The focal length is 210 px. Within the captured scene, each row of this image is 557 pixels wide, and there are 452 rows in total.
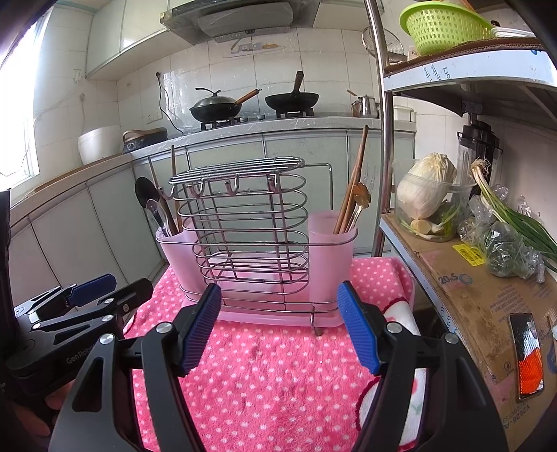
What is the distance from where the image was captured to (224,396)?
0.691 ft

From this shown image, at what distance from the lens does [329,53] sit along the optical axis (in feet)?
3.635

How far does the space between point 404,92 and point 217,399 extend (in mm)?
712

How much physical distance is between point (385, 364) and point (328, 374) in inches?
8.59

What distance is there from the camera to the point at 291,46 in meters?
1.096

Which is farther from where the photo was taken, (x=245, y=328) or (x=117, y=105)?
(x=117, y=105)

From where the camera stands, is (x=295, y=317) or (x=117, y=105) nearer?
(x=295, y=317)

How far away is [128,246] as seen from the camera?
3.126ft

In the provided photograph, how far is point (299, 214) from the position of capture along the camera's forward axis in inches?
43.19

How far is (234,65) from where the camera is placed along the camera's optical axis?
117.3 cm

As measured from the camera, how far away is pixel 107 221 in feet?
2.589

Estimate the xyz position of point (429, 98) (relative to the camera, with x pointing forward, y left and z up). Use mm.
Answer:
(372, -388, 341)

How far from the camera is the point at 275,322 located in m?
0.288

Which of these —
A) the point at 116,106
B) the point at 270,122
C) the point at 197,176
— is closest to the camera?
the point at 197,176

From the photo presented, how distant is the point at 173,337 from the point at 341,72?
1.675m

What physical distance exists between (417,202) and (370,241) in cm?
81.4

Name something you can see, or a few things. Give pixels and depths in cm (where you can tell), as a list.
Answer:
- phone [527, 354]
- pink dotted towel [264, 368]: 24.8 cm
- cardboard box [480, 288]
- metal shelf post [385, 138]: 48.1 cm
- wire rack [251, 236]
- clear tub [428, 194]

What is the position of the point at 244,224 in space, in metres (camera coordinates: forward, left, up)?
(1.136, 0.187, 0.032)
